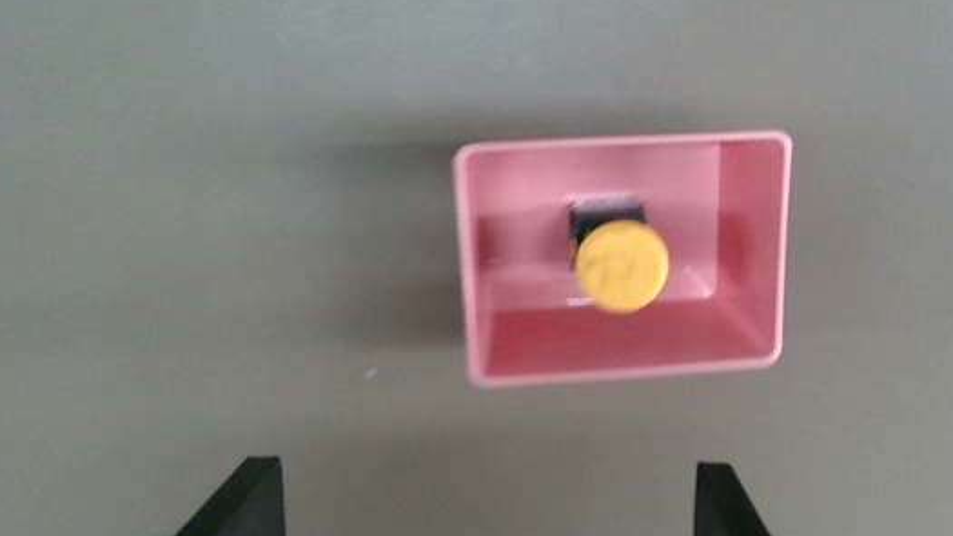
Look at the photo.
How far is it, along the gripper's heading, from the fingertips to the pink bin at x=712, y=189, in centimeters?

Around 21.5 centimeters forward.

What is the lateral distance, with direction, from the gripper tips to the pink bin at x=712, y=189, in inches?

Should be 4.1 inches to the right.

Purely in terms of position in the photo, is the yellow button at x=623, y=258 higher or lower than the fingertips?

In the photo, the yellow button at x=623, y=258 appears higher than the fingertips.

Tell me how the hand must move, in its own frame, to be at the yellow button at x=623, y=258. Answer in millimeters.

It's 46 millimeters to the right, 30 millimeters up and 134 millimeters forward.

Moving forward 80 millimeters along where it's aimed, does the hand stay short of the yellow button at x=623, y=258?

Yes.

